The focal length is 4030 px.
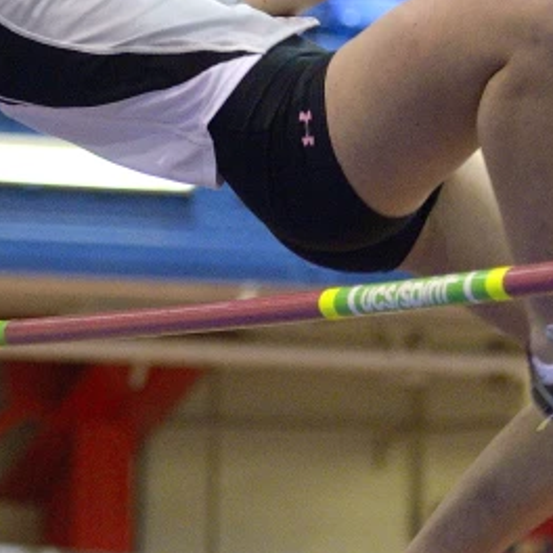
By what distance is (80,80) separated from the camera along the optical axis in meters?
4.26

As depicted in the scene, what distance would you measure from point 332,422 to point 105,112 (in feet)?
61.3

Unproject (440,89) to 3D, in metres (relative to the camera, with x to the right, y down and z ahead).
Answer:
(0.16, -0.18, 3.87)

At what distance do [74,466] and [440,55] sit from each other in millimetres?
17905

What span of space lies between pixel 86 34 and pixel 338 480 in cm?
1868

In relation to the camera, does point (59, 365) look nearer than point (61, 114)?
No

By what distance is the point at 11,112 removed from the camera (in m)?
4.61

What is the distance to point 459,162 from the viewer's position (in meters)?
4.03

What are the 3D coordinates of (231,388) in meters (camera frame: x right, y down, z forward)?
(-0.25, 0.63, 22.74)

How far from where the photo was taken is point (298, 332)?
22.0 m

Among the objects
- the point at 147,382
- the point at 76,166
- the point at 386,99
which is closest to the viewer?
the point at 386,99

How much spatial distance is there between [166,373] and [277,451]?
1760 mm

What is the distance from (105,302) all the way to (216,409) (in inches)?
146

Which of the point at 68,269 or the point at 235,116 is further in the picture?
the point at 68,269

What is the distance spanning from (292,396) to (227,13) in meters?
18.7

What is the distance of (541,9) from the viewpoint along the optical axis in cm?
377

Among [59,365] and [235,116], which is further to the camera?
[59,365]

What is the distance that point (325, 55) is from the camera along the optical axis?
424cm

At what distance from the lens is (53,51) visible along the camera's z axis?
4.27 m

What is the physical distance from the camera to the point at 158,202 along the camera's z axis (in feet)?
56.2

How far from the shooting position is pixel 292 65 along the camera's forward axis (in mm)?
4132

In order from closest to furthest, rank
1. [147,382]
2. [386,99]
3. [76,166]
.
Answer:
[386,99], [76,166], [147,382]

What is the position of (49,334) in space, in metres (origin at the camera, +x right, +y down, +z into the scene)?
(-0.25, 0.06, 4.38)
